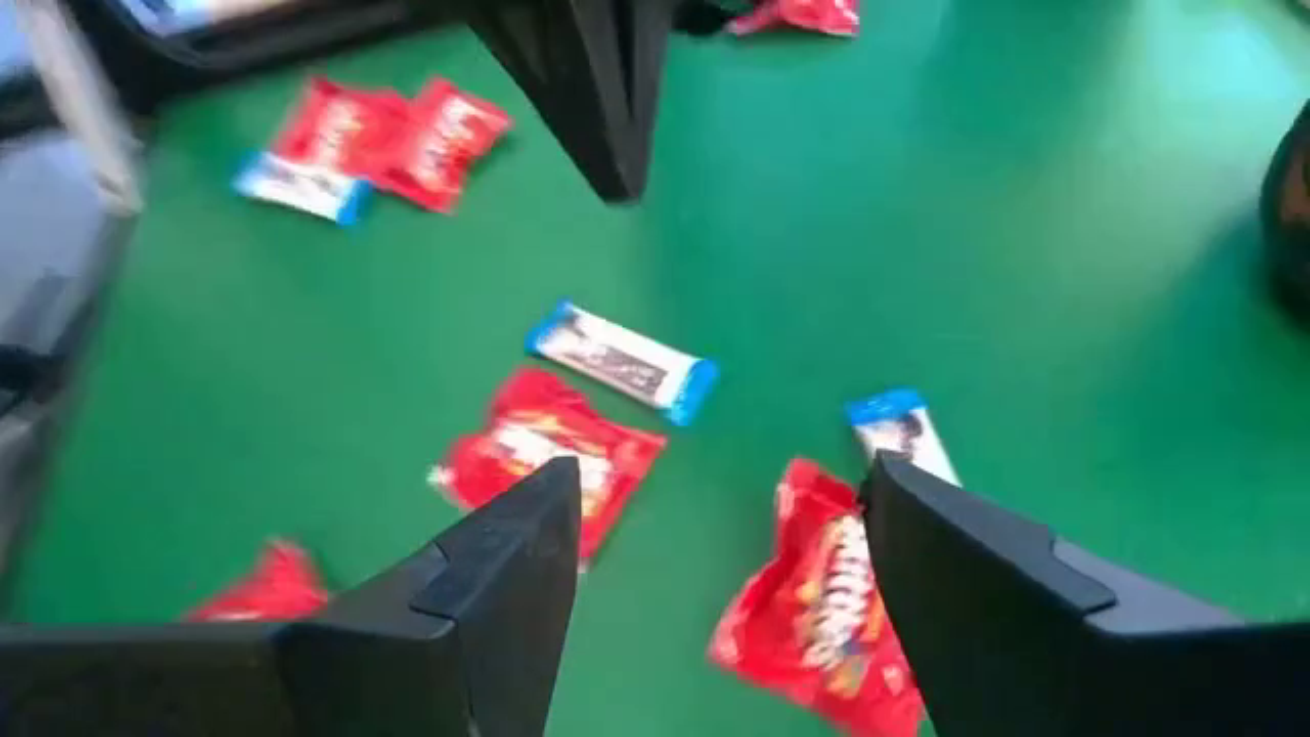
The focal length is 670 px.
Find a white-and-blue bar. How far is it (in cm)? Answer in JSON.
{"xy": [621, 359], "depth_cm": 31.7}
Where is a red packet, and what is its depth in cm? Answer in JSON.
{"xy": [821, 611], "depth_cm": 23.5}
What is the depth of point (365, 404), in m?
0.327
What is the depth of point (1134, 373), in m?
0.278
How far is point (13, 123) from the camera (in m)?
0.481
